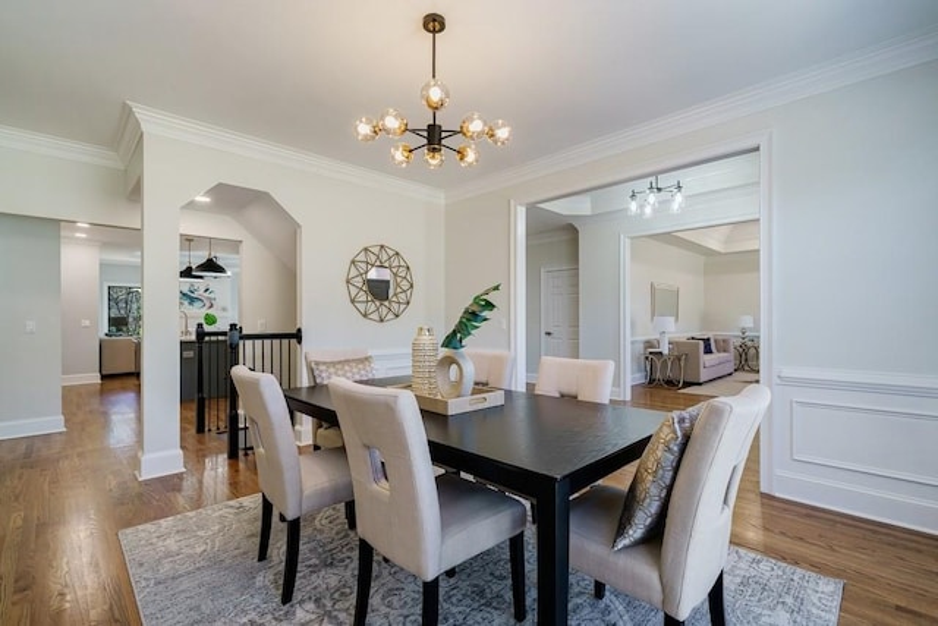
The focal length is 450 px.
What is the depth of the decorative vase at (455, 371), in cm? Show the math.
Opposite edges: (455, 349), (455, 398)
Actual size ≈ 22.6 cm
Apparent size = 398 - 349 = 49 px
Distance = focal length × actual size / apparent size = 450 × 22.6 / 49 = 207.6 cm
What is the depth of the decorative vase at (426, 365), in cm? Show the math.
Opposite edges: (424, 326), (424, 395)
Actual size ≈ 34.9 cm
Apparent size = 395 - 326 = 69 px
Distance = focal length × actual size / apparent size = 450 × 34.9 / 69 = 227.6 cm
